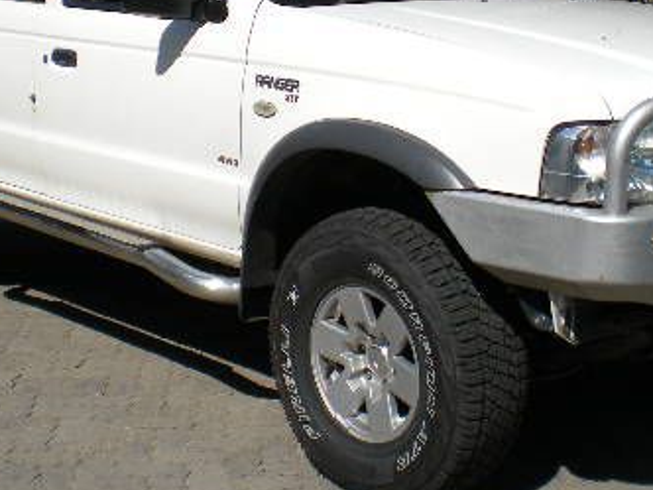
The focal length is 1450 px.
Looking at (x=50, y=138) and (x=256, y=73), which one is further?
(x=50, y=138)

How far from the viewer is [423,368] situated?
164 inches

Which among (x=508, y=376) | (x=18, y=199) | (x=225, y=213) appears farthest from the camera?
(x=18, y=199)

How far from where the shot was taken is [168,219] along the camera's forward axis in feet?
16.9

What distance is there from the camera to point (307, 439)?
15.1ft

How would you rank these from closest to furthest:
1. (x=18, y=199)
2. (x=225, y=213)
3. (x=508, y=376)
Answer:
(x=508, y=376) < (x=225, y=213) < (x=18, y=199)

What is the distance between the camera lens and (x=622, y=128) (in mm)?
3659

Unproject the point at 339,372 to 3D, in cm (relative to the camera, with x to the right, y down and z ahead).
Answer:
(4, 40, 453)

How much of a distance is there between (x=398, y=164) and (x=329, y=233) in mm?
415

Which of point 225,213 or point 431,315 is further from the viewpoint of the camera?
point 225,213

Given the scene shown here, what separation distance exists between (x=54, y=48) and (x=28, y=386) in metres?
1.30

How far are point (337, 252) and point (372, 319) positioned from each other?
0.74 ft

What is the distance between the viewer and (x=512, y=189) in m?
3.89

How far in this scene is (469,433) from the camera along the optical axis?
4068 mm

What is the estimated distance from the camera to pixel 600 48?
4.15 m

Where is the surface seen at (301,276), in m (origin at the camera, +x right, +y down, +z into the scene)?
(-0.08, 0.10, 4.52)

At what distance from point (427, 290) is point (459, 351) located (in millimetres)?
194

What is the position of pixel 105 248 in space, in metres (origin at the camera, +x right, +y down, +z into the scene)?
(-0.82, 0.01, 5.35)

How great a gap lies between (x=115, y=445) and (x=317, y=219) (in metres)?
1.03

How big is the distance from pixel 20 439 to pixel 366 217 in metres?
1.53

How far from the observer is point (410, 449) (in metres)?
4.25

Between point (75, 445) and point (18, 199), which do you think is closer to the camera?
point (75, 445)

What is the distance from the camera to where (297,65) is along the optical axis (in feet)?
14.7
